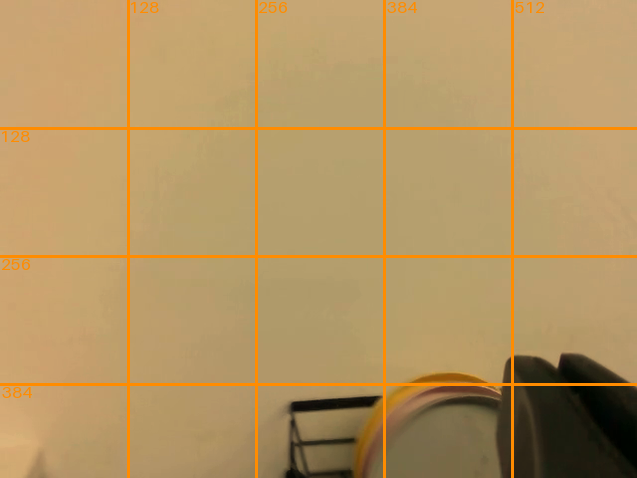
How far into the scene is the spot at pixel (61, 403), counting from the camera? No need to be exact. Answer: Looks like 699 mm.
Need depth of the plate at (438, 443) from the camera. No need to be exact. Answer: I'd estimate 667 mm.
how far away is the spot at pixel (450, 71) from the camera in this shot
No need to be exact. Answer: 643 mm, roughly.
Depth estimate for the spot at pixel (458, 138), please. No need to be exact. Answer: I'd say 666 mm.
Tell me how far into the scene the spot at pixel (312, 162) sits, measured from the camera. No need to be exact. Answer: The depth is 655 mm.
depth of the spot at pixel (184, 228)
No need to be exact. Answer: The camera is 659 mm from the spot at pixel (184, 228).
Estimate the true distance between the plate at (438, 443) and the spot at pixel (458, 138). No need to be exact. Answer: Somewhere around 337 mm.
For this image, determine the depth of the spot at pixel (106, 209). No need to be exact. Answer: The spot at pixel (106, 209) sits about 643 mm away.
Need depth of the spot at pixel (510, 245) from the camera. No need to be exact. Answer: 711 mm, roughly.
